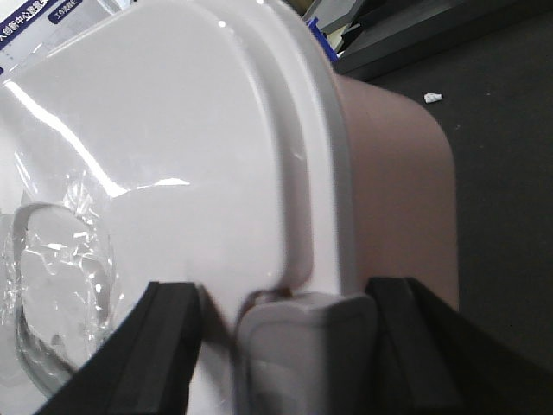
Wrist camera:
<question>Which of the grey lid clasp at [302, 347] and the white bin at [397, 173] is at the greater distance from the camera? Return JSON.</question>
<answer>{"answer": "white bin"}</answer>
<question>Is the point at [114, 158] further away from the camera than the point at [300, 99]? Return JSON.</question>
<answer>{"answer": true}</answer>
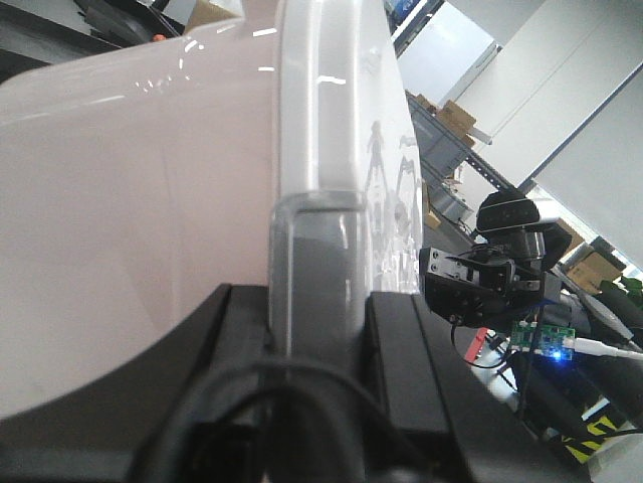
<question>Which of the point at [421, 434] and the bin at [122, 201] is at the greater distance from the camera? Return JSON.</question>
<answer>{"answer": "bin at [122, 201]"}</answer>
<question>Is the point at [88, 352] further away from the camera than the point at [322, 435]? Return JSON.</question>
<answer>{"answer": true}</answer>
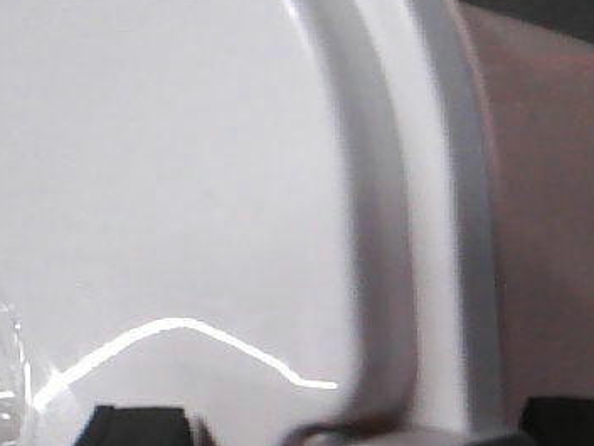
<question>Is the point at [300, 162] further away from the camera than the pinkish tub wall at [583, 177]? Return JSON.</question>
<answer>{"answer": false}</answer>
